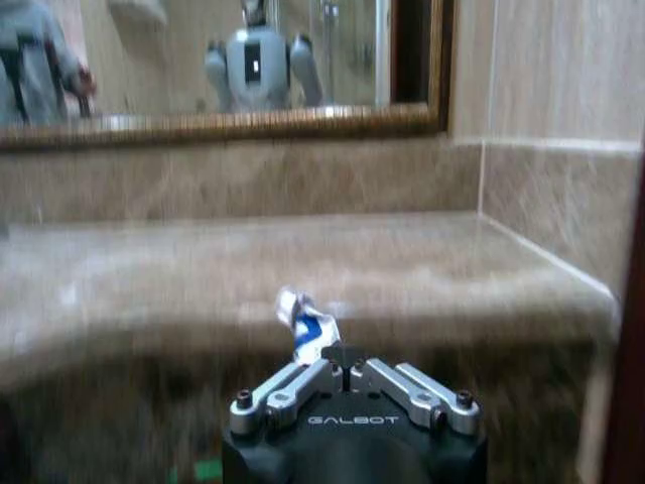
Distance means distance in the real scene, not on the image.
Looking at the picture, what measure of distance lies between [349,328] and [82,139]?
713 mm

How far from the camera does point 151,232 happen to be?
717 mm

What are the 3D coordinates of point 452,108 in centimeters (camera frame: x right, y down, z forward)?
(27.1, -22.6, 69.6)

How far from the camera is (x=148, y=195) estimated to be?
74.9 cm

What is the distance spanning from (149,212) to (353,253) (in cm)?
50.6

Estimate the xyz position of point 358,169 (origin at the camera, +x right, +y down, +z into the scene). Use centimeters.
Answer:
(7.4, -13.1, 72.0)

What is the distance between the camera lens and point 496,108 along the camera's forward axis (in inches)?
26.28

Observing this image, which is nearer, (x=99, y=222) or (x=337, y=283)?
(x=337, y=283)

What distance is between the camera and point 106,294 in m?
0.445

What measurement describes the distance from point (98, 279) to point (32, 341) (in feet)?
0.483

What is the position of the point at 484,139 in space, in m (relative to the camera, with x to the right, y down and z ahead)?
(0.343, -0.178, 0.702)

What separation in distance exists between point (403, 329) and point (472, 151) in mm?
461

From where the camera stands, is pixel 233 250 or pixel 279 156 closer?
pixel 233 250

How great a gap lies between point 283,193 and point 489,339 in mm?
493

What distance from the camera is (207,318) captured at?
386 mm

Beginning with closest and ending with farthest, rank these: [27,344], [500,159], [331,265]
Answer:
[27,344] < [331,265] < [500,159]

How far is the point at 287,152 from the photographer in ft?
2.359

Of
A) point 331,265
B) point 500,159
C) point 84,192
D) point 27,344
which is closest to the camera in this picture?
point 27,344

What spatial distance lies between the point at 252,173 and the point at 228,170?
54 mm

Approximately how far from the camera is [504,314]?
14.31 inches

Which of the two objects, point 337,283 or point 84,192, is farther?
point 84,192

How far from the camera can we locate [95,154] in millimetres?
738

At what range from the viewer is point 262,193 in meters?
0.737
